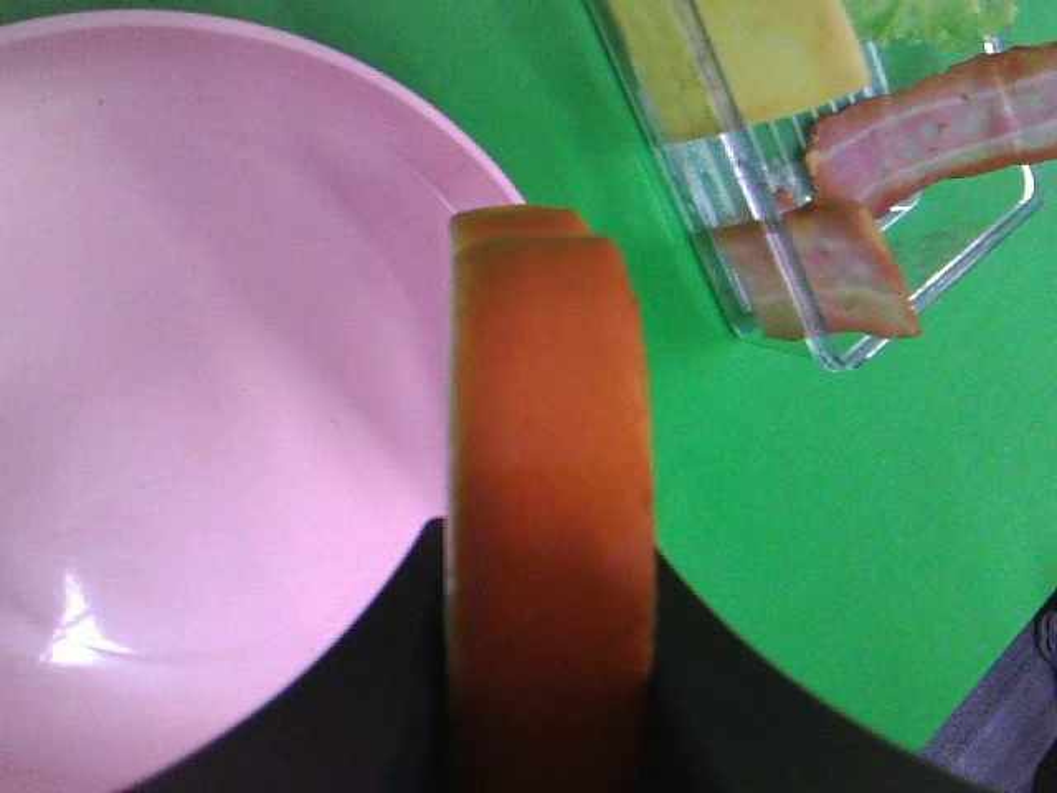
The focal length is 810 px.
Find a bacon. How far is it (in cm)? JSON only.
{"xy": [981, 116], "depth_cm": 31.9}
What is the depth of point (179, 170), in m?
0.214
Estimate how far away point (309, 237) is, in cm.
23.2
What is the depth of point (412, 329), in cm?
24.7
